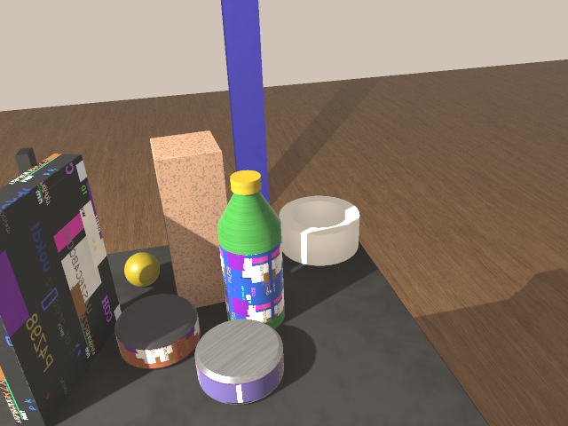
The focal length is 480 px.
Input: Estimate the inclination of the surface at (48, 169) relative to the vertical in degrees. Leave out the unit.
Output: 90
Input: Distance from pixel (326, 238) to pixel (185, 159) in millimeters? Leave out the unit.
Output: 221
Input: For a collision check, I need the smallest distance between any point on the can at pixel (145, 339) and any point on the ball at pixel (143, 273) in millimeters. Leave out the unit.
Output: 51
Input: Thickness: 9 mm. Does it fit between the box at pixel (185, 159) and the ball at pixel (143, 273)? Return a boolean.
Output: True
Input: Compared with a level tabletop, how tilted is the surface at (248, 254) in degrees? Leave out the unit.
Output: 89
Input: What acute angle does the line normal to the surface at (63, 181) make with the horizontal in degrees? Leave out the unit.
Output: 0
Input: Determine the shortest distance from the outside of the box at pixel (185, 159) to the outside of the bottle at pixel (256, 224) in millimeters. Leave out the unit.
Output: 5
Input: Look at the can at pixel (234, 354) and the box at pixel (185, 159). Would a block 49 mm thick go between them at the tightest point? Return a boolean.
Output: True
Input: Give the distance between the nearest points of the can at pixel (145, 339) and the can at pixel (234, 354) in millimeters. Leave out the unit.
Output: 16
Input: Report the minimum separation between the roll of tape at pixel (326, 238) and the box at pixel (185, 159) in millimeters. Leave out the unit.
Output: 84
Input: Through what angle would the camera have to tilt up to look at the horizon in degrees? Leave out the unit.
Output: 29
